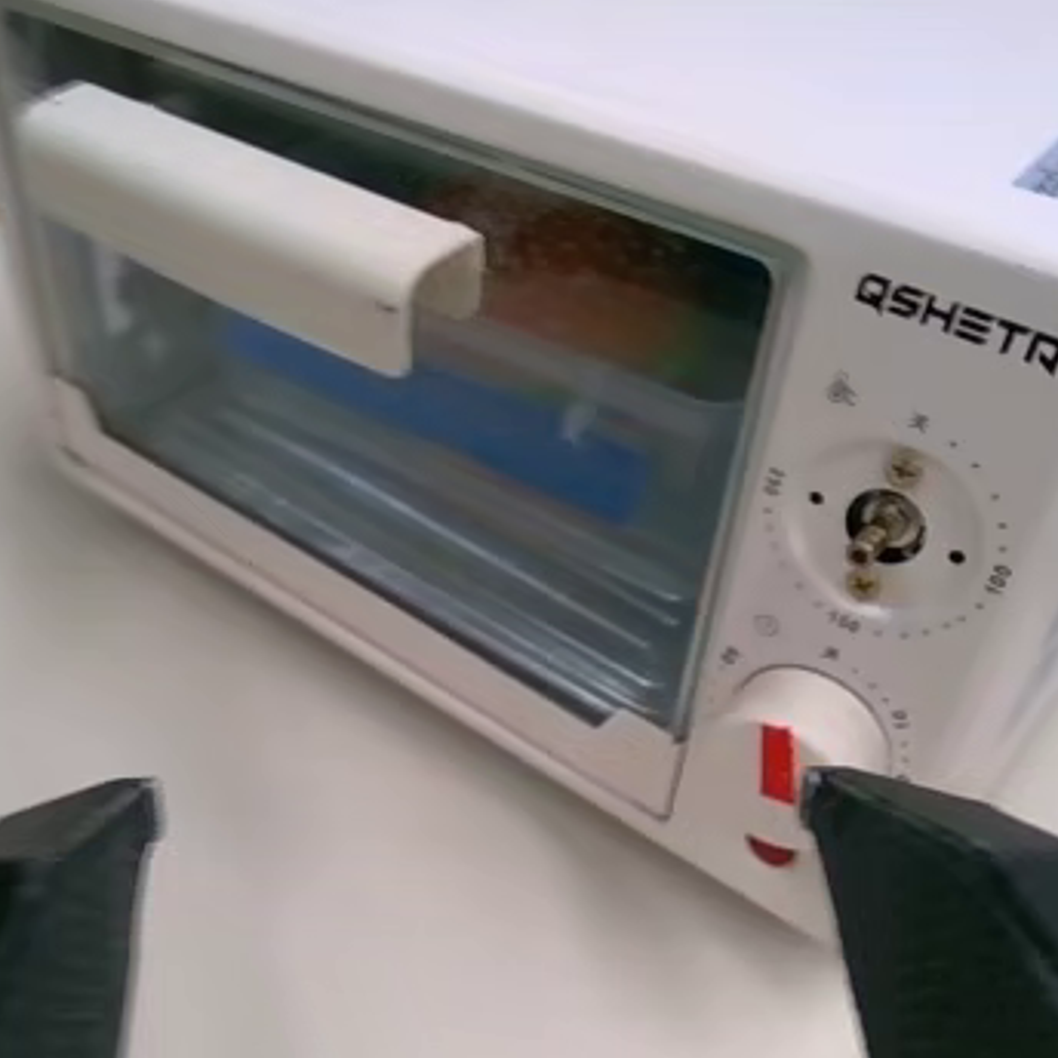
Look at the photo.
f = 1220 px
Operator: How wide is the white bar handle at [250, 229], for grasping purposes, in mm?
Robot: About 31 mm
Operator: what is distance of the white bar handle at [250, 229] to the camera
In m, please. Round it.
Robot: About 0.25 m
